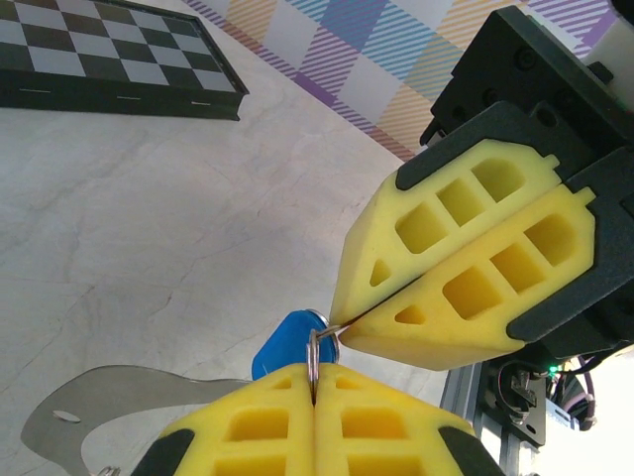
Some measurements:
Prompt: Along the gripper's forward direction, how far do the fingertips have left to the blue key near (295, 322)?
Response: about 2.8cm

